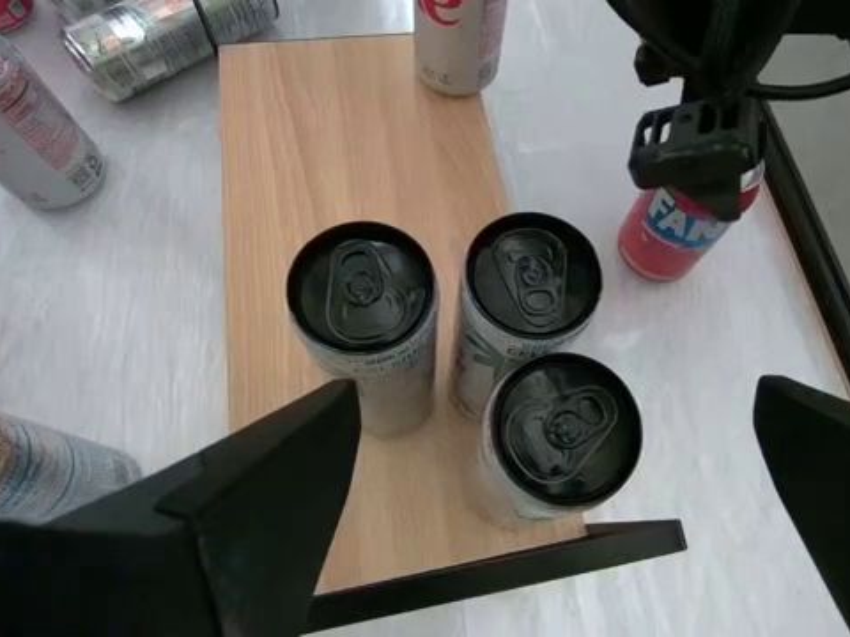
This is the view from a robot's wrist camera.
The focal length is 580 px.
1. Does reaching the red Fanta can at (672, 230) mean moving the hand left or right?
right
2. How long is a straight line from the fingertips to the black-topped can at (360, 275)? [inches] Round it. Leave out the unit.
5
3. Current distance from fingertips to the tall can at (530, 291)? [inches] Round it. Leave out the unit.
5
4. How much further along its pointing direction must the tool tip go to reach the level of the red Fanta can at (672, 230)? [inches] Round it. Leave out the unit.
11
